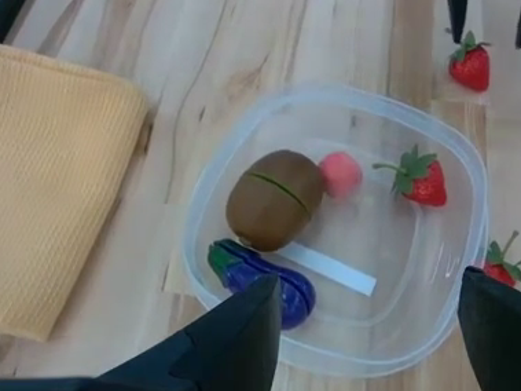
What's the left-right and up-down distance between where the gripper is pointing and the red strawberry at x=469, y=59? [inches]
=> 3.9 inches right and 2.0 inches up
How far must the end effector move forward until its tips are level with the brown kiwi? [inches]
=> 6.0 inches
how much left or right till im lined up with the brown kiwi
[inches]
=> 1.6 inches left
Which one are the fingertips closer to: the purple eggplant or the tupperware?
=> the purple eggplant
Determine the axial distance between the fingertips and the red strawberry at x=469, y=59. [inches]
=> 10.3 inches
